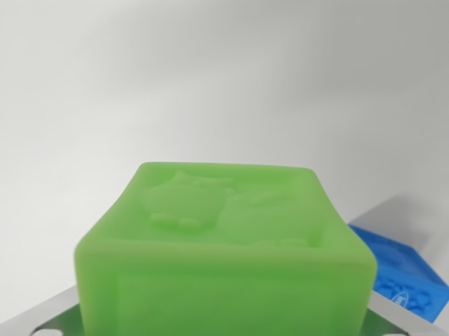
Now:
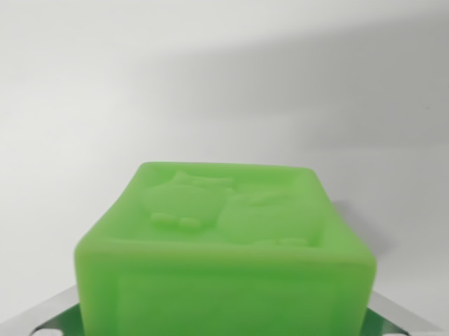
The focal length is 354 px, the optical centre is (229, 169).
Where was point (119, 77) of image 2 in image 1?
[147, 155]
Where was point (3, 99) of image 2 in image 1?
[55, 208]
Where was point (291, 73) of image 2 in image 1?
[302, 94]
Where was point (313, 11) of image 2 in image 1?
[303, 30]
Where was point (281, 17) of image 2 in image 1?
[274, 48]
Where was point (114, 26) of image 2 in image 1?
[127, 112]
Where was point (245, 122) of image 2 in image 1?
[274, 153]
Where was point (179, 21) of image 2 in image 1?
[182, 87]
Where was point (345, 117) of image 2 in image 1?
[369, 115]
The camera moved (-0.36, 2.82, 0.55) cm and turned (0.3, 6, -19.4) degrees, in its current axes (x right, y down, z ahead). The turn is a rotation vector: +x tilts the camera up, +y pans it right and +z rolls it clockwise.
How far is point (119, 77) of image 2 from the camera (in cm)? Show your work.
Same point in image 1: (147, 155)
Lens distortion: small
Without the rotation = (147, 155) rotated by (-0.3, -6, 19.4) degrees = (117, 123)
Shift in y = 123 - 77 = 46 px
Pixels from centre = 123 - 169 = -46 px
Depth = (focal length * move down - pixels from centre * move ahead) / shift = (354 * 2.82 - (-46) * 0.55) / 46 = (998.28 - (-25.3)) / 46 = 1023.58 / 46 = 22.3 cm
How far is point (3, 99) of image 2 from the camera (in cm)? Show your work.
Same point in image 1: (55, 208)
Lens distortion: small
Without the rotation = (55, 208) rotated by (-0.3, -6, 19.4) degrees = (3, 142)
Shift in y = 142 - 99 = 43 px
Pixels from centre = 142 - 169 = -27 px
Depth = (focal length * move down - pixels from centre * move ahead) / shift = (354 * 2.82 - (-27) * 0.55) / 43 = (998.28 - (-14.85)) / 43 = 1013.13 / 43 = 23.6 cm
